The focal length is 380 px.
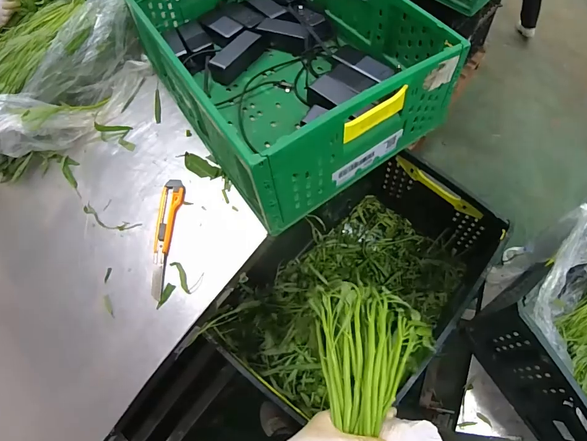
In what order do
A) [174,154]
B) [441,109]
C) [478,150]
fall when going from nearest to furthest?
[441,109], [174,154], [478,150]

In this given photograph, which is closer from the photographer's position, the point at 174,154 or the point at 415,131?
the point at 415,131

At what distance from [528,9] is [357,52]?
6.694ft

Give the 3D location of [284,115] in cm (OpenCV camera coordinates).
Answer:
(-2.1, -20.5, 73.2)

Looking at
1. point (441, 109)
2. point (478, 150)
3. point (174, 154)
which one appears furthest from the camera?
point (478, 150)

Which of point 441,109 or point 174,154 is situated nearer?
point 441,109

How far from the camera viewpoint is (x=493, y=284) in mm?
816

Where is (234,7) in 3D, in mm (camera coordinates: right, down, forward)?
(-164, -530, 844)

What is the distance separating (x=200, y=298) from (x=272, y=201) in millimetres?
212

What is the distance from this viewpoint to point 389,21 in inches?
25.30

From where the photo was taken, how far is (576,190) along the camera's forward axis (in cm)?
149.0

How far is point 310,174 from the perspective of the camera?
0.54 m

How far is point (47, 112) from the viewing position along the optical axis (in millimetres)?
728

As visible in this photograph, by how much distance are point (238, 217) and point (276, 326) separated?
0.30 m

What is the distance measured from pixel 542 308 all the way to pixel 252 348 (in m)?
0.60

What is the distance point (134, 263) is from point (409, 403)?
100.8 centimetres

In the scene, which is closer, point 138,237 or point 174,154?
point 138,237

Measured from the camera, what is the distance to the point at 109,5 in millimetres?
730

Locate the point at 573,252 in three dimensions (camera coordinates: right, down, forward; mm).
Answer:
(472, 56, 518)

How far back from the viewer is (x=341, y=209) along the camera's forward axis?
1048 millimetres

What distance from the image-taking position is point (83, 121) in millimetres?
770

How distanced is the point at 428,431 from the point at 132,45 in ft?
3.21

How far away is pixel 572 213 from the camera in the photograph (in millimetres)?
590
